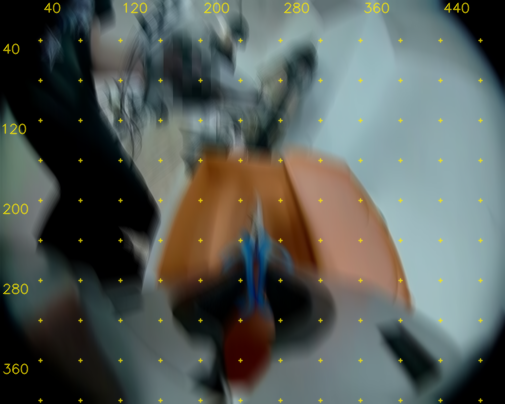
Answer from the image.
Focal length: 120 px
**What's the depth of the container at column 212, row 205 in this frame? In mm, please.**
185 mm

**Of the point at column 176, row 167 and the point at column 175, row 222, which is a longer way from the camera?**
the point at column 176, row 167

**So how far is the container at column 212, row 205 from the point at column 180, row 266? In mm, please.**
100 mm

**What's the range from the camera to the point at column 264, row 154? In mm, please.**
775 mm

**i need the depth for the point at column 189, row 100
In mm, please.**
120 mm

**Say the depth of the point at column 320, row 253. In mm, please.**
107 mm

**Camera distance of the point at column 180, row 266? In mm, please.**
114 mm

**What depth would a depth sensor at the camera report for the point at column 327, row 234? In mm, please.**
122 mm

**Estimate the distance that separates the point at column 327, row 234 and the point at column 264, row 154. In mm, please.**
748 mm

